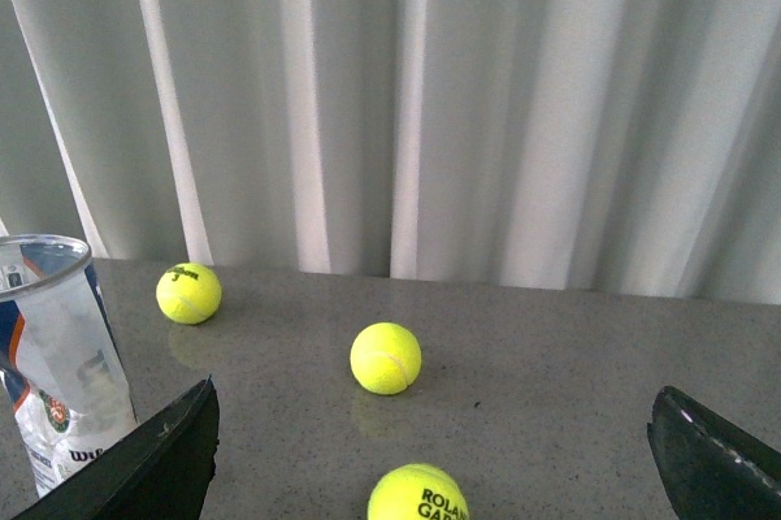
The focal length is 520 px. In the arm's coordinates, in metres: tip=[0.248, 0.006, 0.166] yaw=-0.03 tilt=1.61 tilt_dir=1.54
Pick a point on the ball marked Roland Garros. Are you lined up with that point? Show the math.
Ball marked Roland Garros: pixel (419, 518)
Where the gripper would land if lowered vertically: below the picture
Offset right in the picture ~ 0.009 m
Offset up in the picture ~ 0.130 m
Picture right, in the arm's axes = (cos(yaw), sin(yaw)) = (cos(-0.03), sin(-0.03)) = (1.000, -0.030)
Picture up, in the arm's axes = (-sin(yaw), cos(yaw)) = (0.030, 1.000)
Move = offset right * picture right + offset up * picture up = 0.009 * (1.000, -0.030) + 0.130 * (0.030, 1.000) = (0.013, 0.130) m
Goal = tip + move = (0.248, 0.006) + (0.013, 0.130) = (0.261, 0.136) m
Length of the move = sqrt(0.013**2 + 0.130**2) = 0.131 m
Lined up (within 0.02 m)? 0.131 >= 0.02, so no
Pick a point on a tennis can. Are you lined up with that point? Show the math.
Tennis can: pixel (47, 352)
Where the gripper would land if lowered vertically: below the picture
Offset right in the picture ~ -0.181 m
Offset up in the picture ~ 0.136 m
Picture right, in the arm's axes = (cos(yaw), sin(yaw)) = (cos(-0.03), sin(-0.03)) = (1.000, -0.030)
Picture up, in the arm's axes = (-sin(yaw), cos(yaw)) = (0.030, 1.000)
Move = offset right * picture right + offset up * picture up = -0.181 * (1.000, -0.030) + 0.136 * (0.030, 1.000) = (-0.177, 0.141) m
Goal = tip + move = (0.248, 0.006) + (-0.177, 0.141) = (0.071, 0.147) m
Length of the move = sqrt((-0.177)**2 + 0.141**2) = 0.226 m
Lined up (within 0.02 m)? 0.226 >= 0.02, so no
